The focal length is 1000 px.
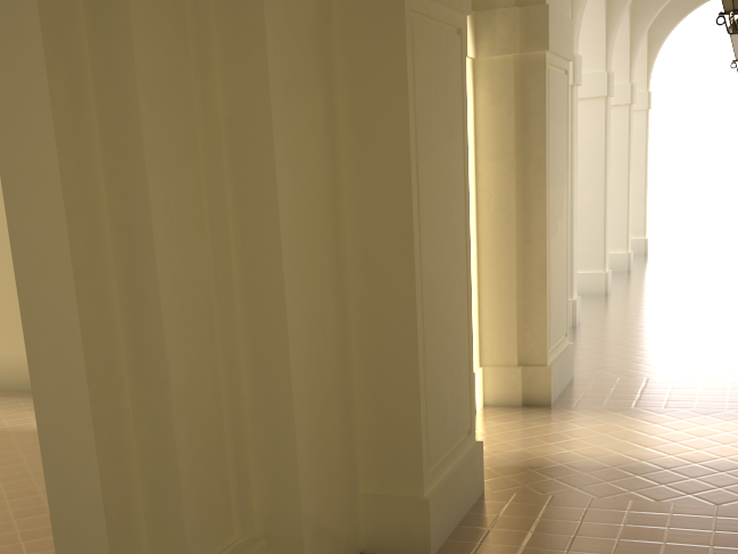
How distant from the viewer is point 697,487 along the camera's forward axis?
25.6 feet

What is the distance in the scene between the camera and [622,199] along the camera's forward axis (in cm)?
2292

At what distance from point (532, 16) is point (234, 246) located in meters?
5.75

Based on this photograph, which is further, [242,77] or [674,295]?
[674,295]

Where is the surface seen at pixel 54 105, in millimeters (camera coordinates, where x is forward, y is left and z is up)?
(4742, 1459, 784)

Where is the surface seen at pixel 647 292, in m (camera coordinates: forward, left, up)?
(19.32, -5.24, -0.34)

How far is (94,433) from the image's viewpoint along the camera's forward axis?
16.0 feet

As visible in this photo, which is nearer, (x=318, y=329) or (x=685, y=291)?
(x=318, y=329)

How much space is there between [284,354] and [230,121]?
1307 millimetres

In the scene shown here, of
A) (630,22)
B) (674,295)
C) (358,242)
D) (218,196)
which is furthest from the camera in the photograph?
(630,22)

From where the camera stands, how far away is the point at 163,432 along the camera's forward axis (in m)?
5.15

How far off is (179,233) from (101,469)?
1.28m

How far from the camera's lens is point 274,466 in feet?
19.1

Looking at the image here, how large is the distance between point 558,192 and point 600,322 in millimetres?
5388

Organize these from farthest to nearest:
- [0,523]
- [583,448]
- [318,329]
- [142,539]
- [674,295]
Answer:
[674,295]
[583,448]
[0,523]
[318,329]
[142,539]

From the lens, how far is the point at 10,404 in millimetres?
12397

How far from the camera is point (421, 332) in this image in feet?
21.5

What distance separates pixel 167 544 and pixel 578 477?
4.11 m

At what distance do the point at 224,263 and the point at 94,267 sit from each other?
34.0 inches

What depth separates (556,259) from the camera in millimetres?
11205

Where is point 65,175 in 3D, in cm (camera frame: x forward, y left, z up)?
(479, 143, 47)

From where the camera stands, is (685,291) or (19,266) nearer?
(19,266)

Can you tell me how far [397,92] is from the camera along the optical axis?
635 centimetres
